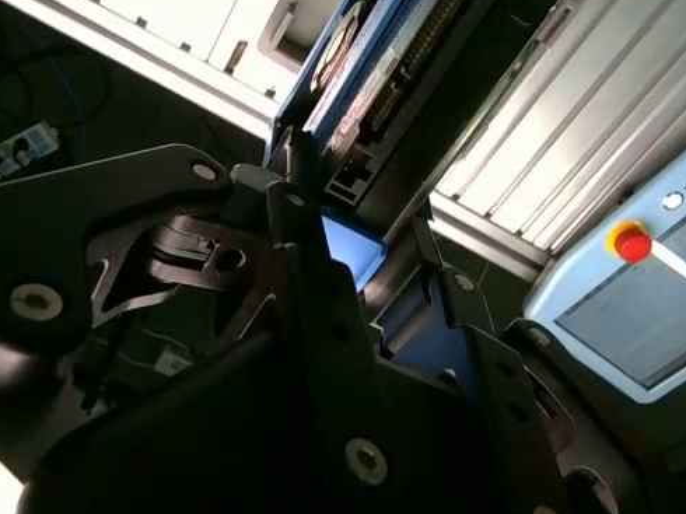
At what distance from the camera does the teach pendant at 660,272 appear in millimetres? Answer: ~547mm
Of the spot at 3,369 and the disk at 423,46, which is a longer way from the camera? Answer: The disk at 423,46
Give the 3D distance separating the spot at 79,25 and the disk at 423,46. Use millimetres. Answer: ~410mm
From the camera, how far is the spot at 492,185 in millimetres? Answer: ~527mm
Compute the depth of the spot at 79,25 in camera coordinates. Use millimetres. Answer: ~427mm
